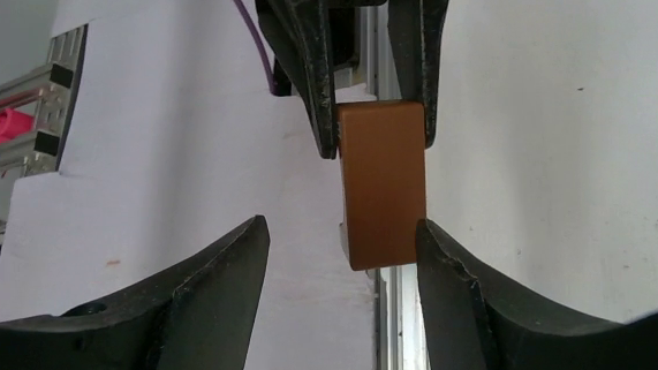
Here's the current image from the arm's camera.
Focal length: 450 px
[INFO] the brown block longest visible dimension: 6.0 centimeters
[INFO] the brown block width: 2.9 centimeters
[INFO] the brown block camera range: 15.7 centimeters
